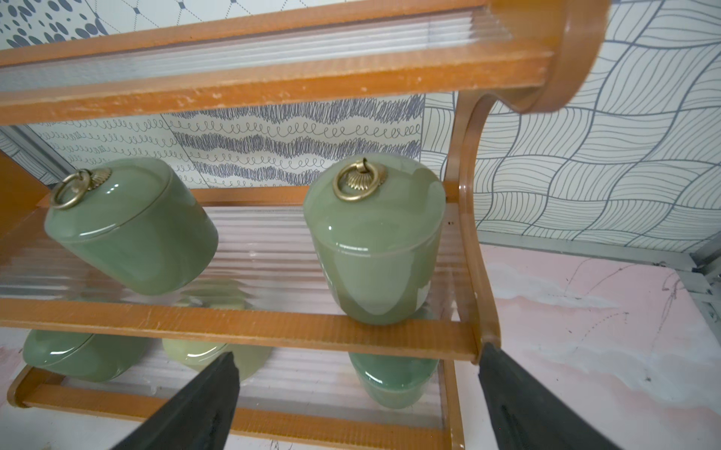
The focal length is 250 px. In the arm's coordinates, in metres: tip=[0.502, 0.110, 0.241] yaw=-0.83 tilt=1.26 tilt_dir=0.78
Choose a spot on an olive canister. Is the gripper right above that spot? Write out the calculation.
Olive canister: at (374, 205)
Where the gripper would land: (377, 440)
Gap right in the picture ≈ 0.010 m
Gap up in the picture ≈ 0.055 m
Picture right, in the arm's axes = (cos(yaw), sin(yaw)) = (cos(-0.83), sin(-0.83)) = (0.675, -0.738)
Picture up, in the arm's axes = (-sin(yaw), cos(yaw)) = (0.738, 0.675)
Move = gap right * picture right + gap up * picture up = 0.010 * (0.675, -0.738) + 0.055 * (0.738, 0.675) = (0.047, 0.030) m
New position = tip + move = (0.502, 0.110) + (0.047, 0.030) = (0.549, 0.140) m
Length of the move = sqrt(0.047^2 + 0.030^2) = 0.056 m
Lined up (within 0.02 m)? 0.056 >= 0.02, so no
